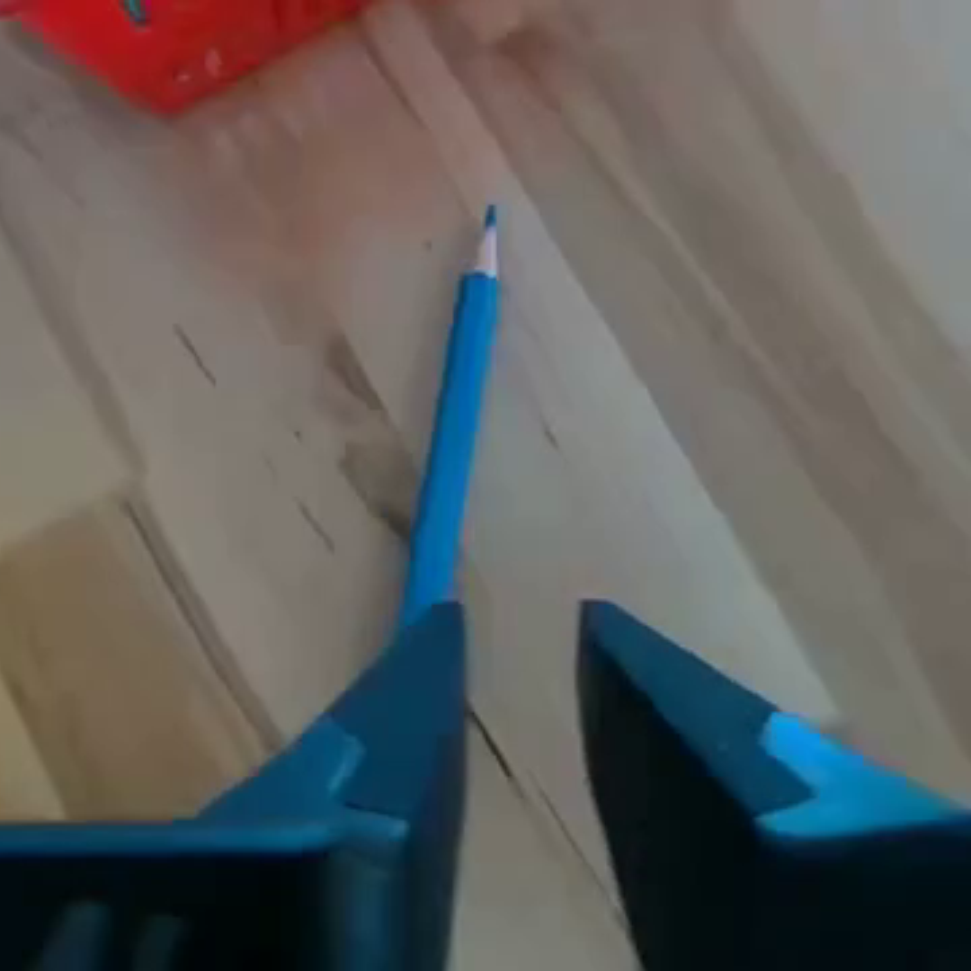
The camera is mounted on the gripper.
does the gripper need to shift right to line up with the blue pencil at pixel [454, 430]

No

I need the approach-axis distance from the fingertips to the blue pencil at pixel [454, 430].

Around 0.058 metres forward.

